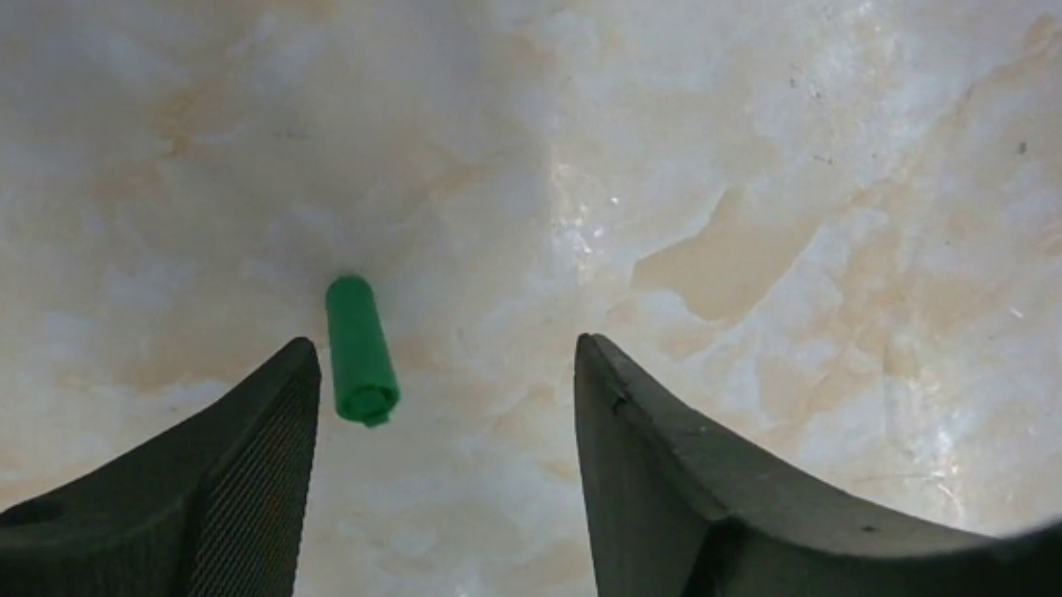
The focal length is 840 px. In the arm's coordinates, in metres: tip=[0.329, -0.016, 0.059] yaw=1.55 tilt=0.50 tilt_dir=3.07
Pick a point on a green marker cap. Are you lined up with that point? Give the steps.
Green marker cap: at (363, 368)
Spot straight below the gripper: (442, 268)
Offset right in the image ≈ -0.016 m
Offset up in the image ≈ -0.007 m
Image right, in the arm's axes = (cos(yaw), sin(yaw)) = (cos(1.55), sin(1.55)) = (0.021, 1.000)
Image up, in the arm's axes = (-sin(yaw), cos(yaw)) = (-1.000, 0.021)
Move = offset right × image right + offset up × image up = -0.016 × (0.021, 1.000) + (-0.007) × (-1.000, 0.021) = (0.007, -0.016) m
Target = tip + move = (0.329, -0.016) + (0.007, -0.016) = (0.336, -0.032) m
Length of the move = √(0.007² + (-0.016)²) = 0.017 m
Lined up (within 0.02 m)? 0.017 < 0.02, so yes
